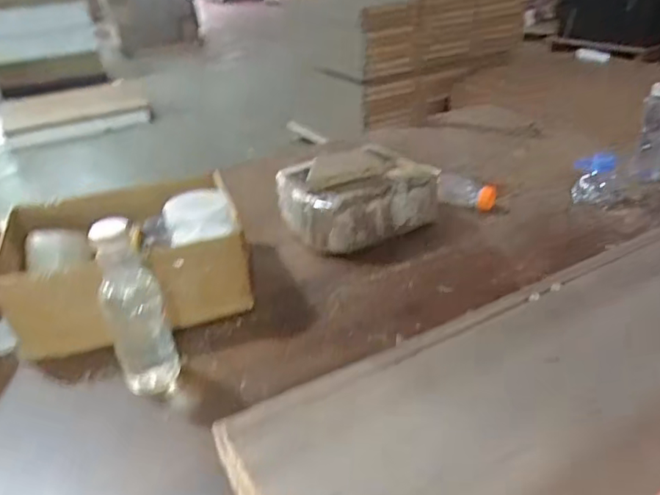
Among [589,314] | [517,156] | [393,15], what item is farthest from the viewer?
[393,15]

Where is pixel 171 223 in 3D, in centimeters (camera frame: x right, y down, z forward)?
(-21.0, -3.1, 77.0)

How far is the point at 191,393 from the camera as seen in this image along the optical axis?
2.218ft

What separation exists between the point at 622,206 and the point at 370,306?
507 mm

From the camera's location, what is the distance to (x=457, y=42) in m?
2.64

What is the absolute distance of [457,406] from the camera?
46.0 cm

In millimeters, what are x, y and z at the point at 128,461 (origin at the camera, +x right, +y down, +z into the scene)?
(-210, 222, 593)

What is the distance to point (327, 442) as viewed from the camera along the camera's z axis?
1.445 ft

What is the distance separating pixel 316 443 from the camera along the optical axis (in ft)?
1.44

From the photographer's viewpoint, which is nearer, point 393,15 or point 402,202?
point 402,202

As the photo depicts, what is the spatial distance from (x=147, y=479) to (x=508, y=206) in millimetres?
737

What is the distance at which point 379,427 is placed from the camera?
446mm

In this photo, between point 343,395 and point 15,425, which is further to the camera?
point 15,425

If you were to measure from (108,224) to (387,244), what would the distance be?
1.479ft

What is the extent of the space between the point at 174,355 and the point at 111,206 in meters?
0.29

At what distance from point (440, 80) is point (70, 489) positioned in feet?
8.28

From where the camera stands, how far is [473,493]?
15.45 inches

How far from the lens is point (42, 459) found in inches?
23.87

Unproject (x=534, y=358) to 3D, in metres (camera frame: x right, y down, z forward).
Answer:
(0.185, 0.100, 0.505)

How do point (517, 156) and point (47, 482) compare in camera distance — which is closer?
point (47, 482)

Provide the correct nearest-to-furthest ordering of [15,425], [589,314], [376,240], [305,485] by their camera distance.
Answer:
[305,485] < [589,314] < [15,425] < [376,240]

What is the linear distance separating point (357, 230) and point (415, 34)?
1.76m

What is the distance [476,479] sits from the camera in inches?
15.76
